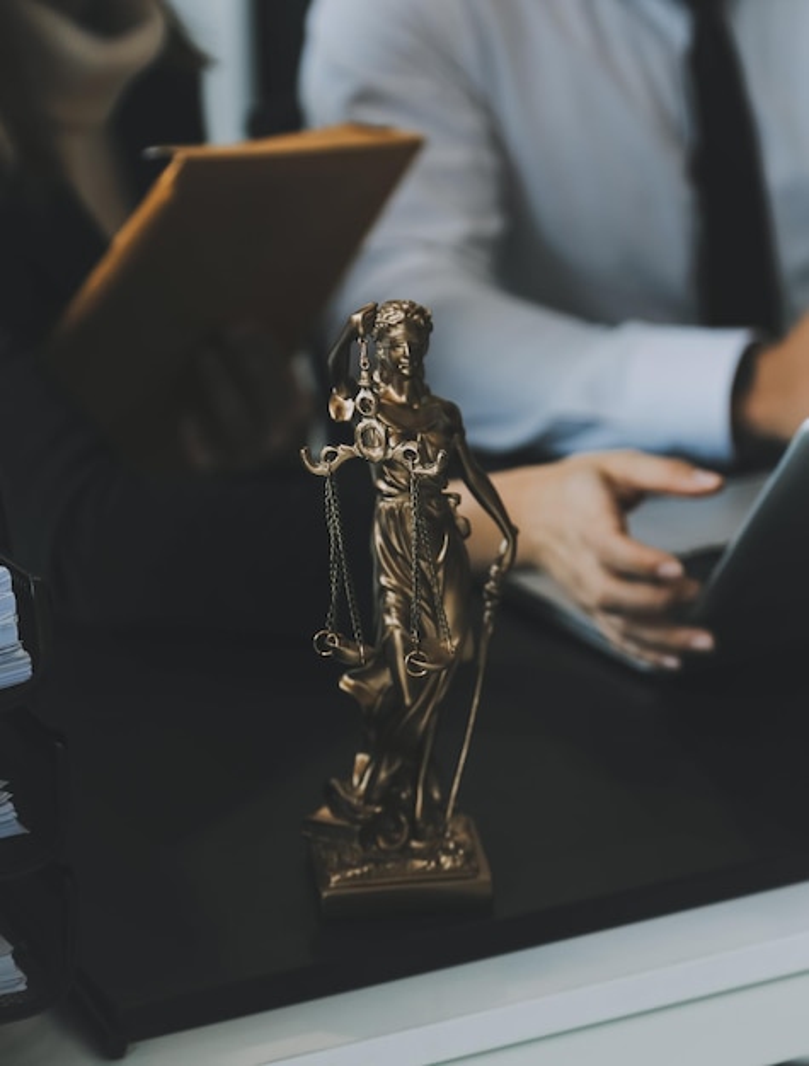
Q1. What depth does the camera see the bronze metal figurine at? Report lengths in m. Return JSON.
A1. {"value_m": 1.06}

Q2. What depth does the camera see the brown folder at (220, 268) at? Report lengths in m. Return JSON.
A2. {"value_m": 1.60}

Q3. What depth does the camera see the statue base at? Report lengths in m. Return JSON.
A3. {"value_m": 1.10}

Q4. What depth does the camera see the spot at (413, 865) at? Report lengths in m. Return JSON.
A4. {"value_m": 1.10}

Q5. What depth does the camera see the spot at (658, 644) at? Report lengths in m. Return JSON.
A5. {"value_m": 1.30}

Q6. What depth does the camera see the spot at (608, 697) at? Report lengths in m. Return JSON.
A6. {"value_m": 1.32}

